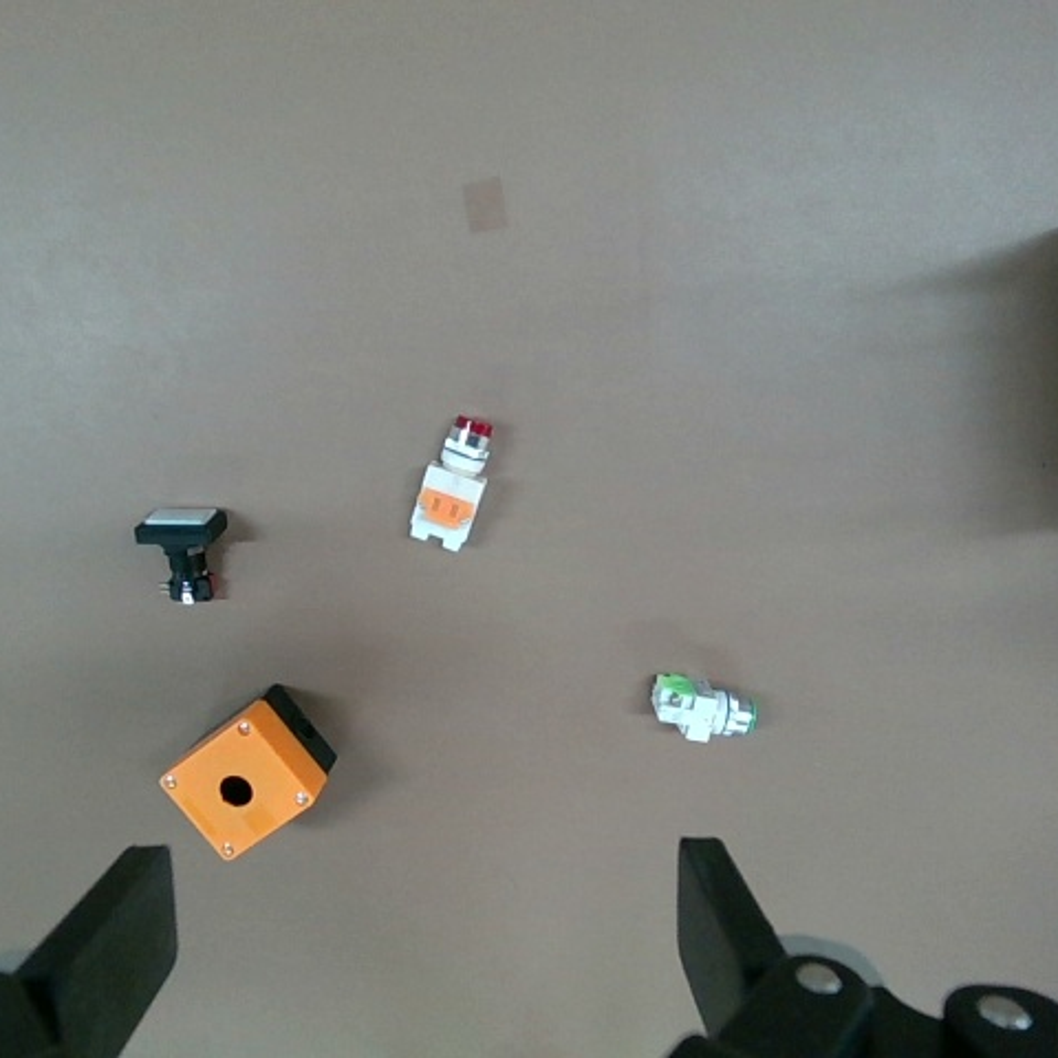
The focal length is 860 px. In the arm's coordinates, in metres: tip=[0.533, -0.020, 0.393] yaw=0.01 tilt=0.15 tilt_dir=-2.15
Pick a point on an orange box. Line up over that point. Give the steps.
Orange box: at (254, 772)
Spot straight below the gripper: (520, 504)
Gap right in the image: about -0.167 m
Gap up in the image: about -0.159 m
Image right, in the arm's axes = (cos(yaw), sin(yaw)) = (cos(0.01), sin(0.01)) = (1.000, 0.010)
Image up, in the arm's axes = (-sin(yaw), cos(yaw)) = (-0.010, 1.000)
Move = gap right * image right + gap up * image up = -0.167 * (1.000, 0.010) + (-0.159) * (-0.010, 1.000) = (-0.165, -0.161) m
Target = tip + move = (0.533, -0.020) + (-0.165, -0.161) = (0.368, -0.181) m
Distance to move = sqrt((-0.165)^2 + (-0.161)^2) = 0.231 m
Already lined up (within 0.02 m)? 0.231 >= 0.02, so no
